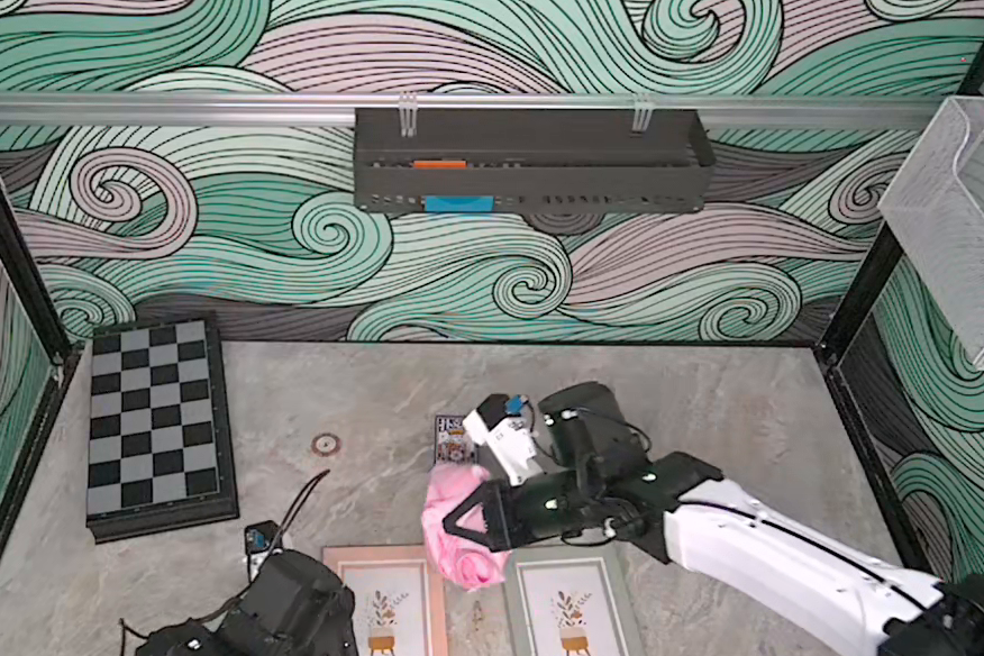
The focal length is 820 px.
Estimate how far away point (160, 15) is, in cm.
90.6
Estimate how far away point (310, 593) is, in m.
0.64
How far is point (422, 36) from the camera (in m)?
0.91
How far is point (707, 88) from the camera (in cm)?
96.9
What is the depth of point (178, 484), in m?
1.04
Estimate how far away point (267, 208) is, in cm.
111.1
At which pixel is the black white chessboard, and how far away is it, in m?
(160, 446), 1.070 m
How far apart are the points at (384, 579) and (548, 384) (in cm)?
40.1
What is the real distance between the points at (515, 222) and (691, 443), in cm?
39.0
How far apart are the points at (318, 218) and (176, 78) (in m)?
0.25
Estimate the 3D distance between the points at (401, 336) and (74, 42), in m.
0.58
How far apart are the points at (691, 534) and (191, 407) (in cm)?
73.5
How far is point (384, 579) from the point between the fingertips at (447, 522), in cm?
17.7
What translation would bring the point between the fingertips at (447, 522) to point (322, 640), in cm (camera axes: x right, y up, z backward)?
-11.8, -9.4, 10.0
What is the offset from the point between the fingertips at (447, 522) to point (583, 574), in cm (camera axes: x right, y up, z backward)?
16.7, -7.8, -12.5
